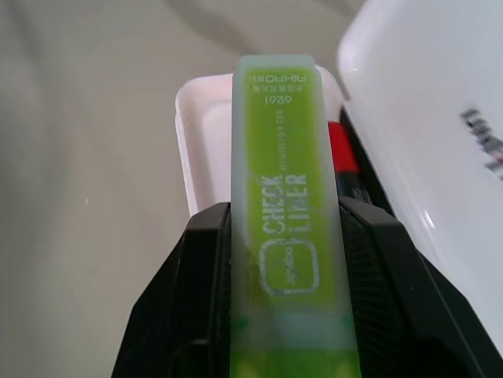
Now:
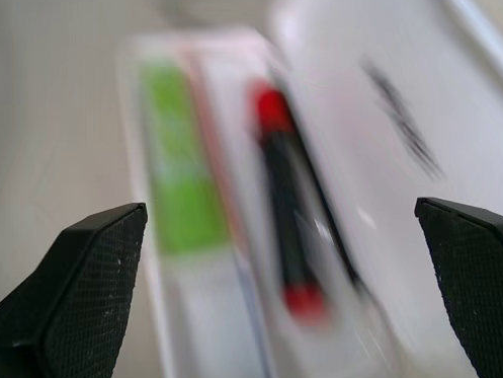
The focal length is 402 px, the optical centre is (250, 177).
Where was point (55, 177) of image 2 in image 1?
[107, 229]
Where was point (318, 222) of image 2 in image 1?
hidden
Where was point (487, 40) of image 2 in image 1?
out of view
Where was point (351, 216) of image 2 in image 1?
hidden
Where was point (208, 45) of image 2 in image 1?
hidden
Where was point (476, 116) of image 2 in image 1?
out of view
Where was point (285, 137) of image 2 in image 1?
[359, 181]
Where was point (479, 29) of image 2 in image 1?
out of view
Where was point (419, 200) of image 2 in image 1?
on the gripper
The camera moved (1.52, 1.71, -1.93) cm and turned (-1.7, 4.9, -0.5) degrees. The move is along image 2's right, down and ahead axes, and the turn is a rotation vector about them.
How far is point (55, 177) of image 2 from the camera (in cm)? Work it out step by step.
Match in image 1: (107, 229)
Lens distortion: small
With the camera's turn undone = (107, 229) rotated by (1.7, -4.9, 0.5) degrees = (67, 217)
Parallax in y = 217 − 177 = 40 px
Pixels from centre = 217 − 177 = 40 px
Depth = (focal length × move down − pixels from centre × move ahead) / parallax = (402 × 1.71 − 40 × (-1.93)) / 40 = (687.42 − (-77.2)) / 40 = 764.62 / 40 = 19.1 cm
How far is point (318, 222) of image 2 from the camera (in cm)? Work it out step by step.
Match in image 1: hidden, so can't triangulate
Estimated depth ≈ 19.2 cm
